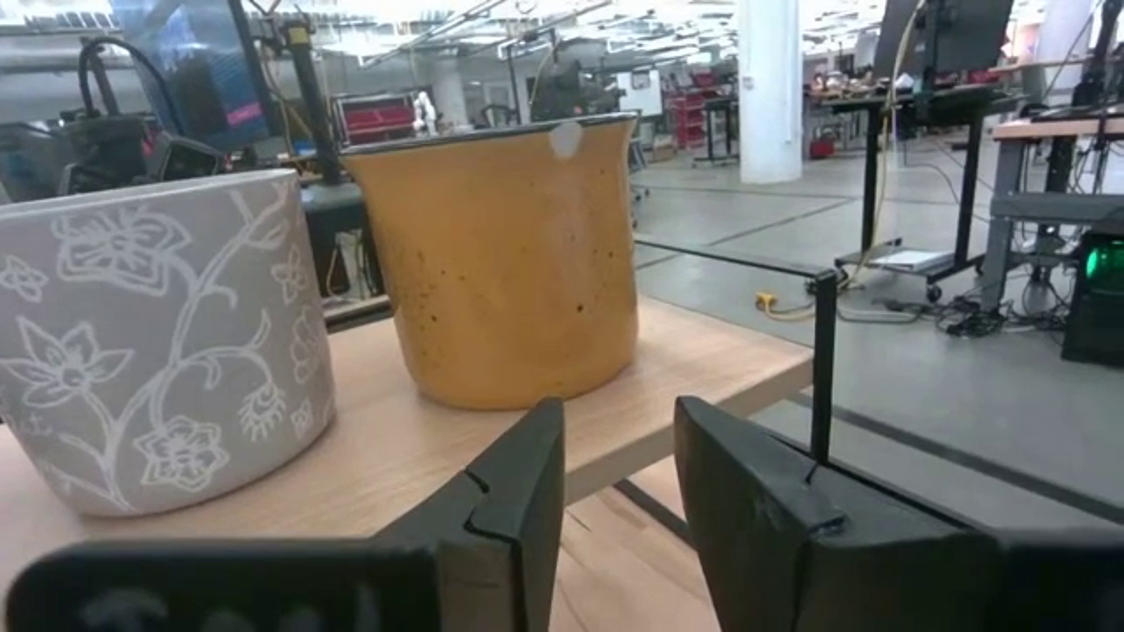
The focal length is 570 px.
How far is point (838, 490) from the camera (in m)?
0.068
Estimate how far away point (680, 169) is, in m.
6.765
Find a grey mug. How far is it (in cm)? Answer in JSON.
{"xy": [160, 343], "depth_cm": 15.2}
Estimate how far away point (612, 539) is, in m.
0.346
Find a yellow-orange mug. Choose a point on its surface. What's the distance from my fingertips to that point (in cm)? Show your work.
Where the fingertips would meet: at (619, 417), depth ≈ 10.9 cm
Yellow-orange mug: at (510, 264), depth ≈ 18.8 cm
Ahead = object depth - fingertip depth = 18.8 - 10.9 = 7.9 cm
Right of the fingertips ≈ -2.8 cm
Down from the fingertips ≈ -3.7 cm
Distance = √(ahead² + right² + down²) = √(7.9² + (-2.8)² + (-3.7)²) = 9.2 cm
